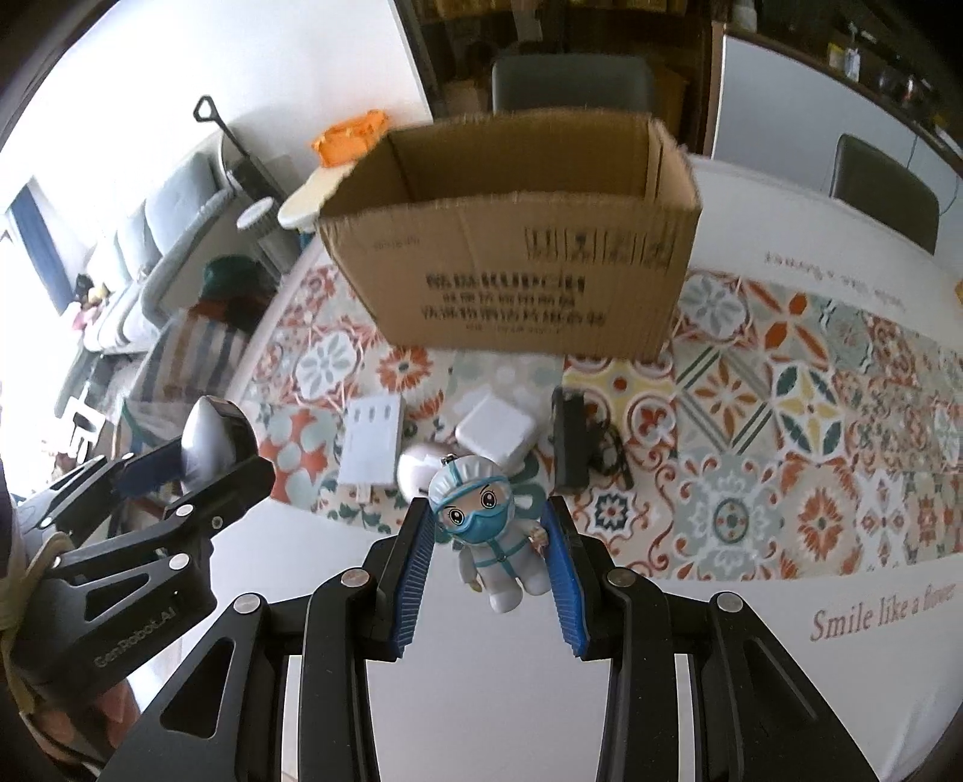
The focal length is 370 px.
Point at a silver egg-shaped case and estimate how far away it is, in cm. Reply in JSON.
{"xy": [419, 473], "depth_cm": 24.1}
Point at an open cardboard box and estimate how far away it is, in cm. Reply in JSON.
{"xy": [512, 270], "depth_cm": 21.0}
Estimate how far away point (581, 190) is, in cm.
28.0
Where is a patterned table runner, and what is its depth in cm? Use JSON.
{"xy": [781, 421], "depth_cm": 23.2}
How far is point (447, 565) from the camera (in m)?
0.239
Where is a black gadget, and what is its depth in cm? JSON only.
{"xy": [572, 446], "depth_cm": 23.2}
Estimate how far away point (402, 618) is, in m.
0.069
